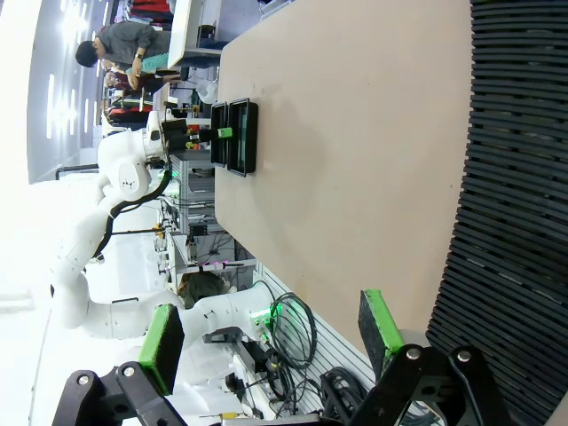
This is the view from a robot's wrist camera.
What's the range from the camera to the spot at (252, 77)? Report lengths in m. 0.747 m.
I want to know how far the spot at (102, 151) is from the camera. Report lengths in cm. 69.5 cm.
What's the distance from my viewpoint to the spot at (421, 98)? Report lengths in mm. 331 mm.
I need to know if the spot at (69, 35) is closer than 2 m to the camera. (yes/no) No.
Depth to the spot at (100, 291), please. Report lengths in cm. 254.3 cm.
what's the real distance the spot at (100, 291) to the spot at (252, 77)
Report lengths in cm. 260.4 cm.
